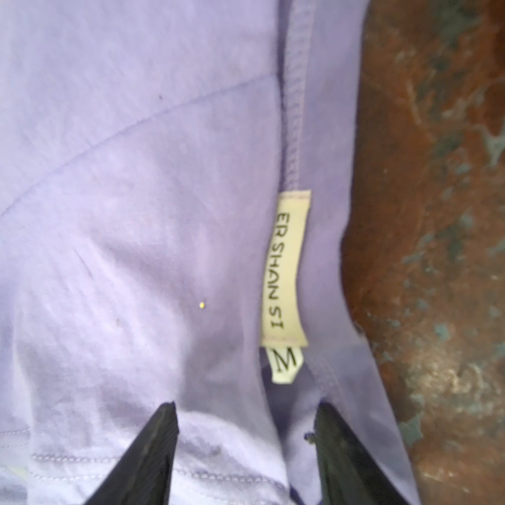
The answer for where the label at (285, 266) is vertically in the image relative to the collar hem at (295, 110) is down.
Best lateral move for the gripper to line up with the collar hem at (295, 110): right.
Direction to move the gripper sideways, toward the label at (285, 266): right.
